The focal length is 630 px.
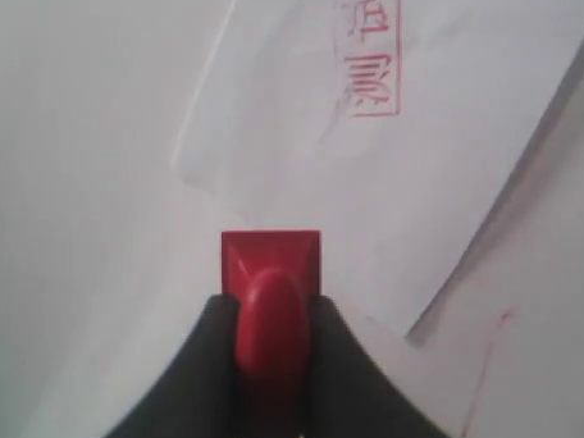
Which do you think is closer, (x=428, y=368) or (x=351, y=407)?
(x=351, y=407)

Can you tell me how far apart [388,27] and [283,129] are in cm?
4.3

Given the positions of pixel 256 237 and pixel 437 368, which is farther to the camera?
pixel 437 368

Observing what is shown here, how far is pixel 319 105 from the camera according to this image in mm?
189

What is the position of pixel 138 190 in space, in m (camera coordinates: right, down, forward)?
(-0.056, -0.010, 0.227)

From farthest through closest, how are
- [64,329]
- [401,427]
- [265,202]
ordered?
1. [64,329]
2. [265,202]
3. [401,427]

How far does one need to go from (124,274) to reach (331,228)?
0.09 meters

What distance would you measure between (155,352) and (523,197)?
13.8 centimetres

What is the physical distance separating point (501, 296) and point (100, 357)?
0.15 m

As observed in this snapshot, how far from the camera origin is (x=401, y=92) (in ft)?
0.58

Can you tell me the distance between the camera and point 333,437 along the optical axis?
0.251 ft

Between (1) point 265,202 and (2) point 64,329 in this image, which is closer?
(1) point 265,202

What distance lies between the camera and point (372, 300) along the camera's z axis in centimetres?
18.5

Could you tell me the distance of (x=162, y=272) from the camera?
22.5cm

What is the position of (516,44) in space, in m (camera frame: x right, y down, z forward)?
(0.056, -0.044, 0.162)

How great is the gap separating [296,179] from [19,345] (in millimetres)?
155

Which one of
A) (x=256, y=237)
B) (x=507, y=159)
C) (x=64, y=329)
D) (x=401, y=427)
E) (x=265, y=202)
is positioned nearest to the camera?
(x=401, y=427)

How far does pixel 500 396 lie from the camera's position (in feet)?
0.56

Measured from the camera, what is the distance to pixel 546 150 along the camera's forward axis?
0.16 meters

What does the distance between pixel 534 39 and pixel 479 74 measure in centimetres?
1.5

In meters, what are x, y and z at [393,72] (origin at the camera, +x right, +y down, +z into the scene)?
(0.028, -0.041, 0.178)

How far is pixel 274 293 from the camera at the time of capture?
104 millimetres

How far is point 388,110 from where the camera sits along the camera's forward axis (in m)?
0.18
